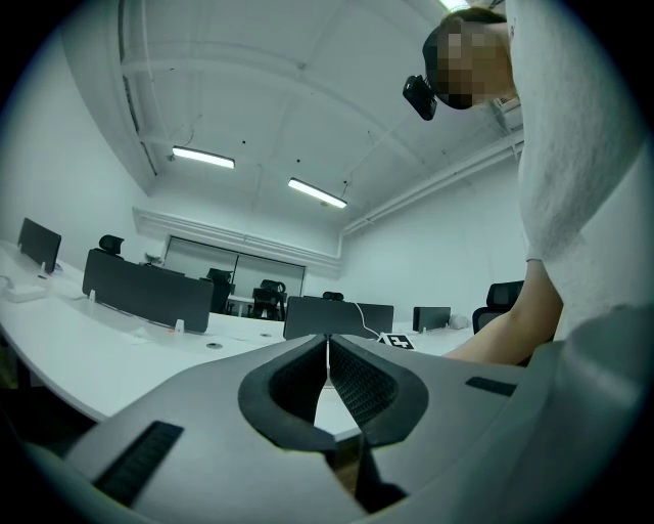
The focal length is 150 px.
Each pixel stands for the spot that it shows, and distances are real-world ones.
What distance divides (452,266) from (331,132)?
278.0 centimetres

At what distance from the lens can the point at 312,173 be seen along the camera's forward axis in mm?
2959

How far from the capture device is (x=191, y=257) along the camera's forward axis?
2982mm

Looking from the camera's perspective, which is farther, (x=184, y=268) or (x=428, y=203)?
(x=184, y=268)

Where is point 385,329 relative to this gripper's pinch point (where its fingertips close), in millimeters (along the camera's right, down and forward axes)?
(435, 444, 917)

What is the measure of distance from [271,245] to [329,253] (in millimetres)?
1659

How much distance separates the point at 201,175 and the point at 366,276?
15.132ft

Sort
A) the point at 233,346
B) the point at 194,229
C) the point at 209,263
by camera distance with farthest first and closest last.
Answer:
the point at 209,263 → the point at 194,229 → the point at 233,346

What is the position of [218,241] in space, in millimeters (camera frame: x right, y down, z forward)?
(-2434, -450, 3119)

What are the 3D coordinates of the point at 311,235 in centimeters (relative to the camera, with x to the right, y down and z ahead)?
(-36.7, -67.3, 414.3)

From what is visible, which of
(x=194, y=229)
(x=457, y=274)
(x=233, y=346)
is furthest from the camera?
(x=194, y=229)

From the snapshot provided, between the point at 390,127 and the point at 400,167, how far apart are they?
3.068 feet

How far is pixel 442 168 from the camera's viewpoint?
214.9 centimetres

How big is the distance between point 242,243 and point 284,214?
1286 mm

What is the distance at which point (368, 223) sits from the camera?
382.5 centimetres

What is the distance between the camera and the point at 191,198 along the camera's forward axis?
281.7 centimetres

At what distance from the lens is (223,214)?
124.28 inches

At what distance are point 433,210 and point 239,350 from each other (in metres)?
3.145

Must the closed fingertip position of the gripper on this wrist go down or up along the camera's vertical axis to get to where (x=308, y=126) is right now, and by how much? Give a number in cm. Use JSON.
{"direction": "up", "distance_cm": 216.7}

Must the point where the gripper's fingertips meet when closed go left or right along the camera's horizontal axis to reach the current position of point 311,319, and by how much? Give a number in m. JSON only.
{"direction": "left", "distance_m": 0.081}

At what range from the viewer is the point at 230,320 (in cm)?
98.4

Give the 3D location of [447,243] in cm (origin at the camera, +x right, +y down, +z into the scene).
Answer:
(190.7, -27.5, 203.5)

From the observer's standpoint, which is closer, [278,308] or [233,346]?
[233,346]

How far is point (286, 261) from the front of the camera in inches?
157.95

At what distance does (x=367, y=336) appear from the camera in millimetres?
945

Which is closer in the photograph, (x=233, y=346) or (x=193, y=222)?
(x=233, y=346)

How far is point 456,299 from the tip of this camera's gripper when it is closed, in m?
2.516
